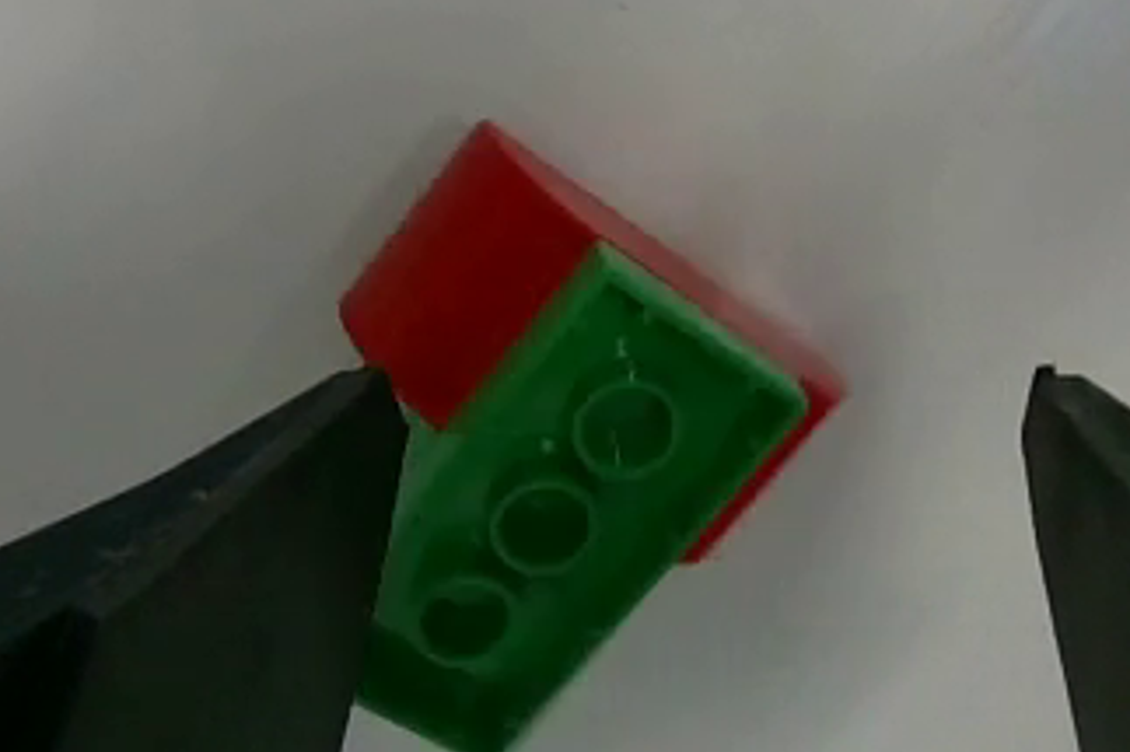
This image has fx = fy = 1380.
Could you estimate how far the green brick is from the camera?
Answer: About 6.4 inches from the camera.
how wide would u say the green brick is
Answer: The green brick: about 1.3 inches.
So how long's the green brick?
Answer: Around 2.4 inches long.
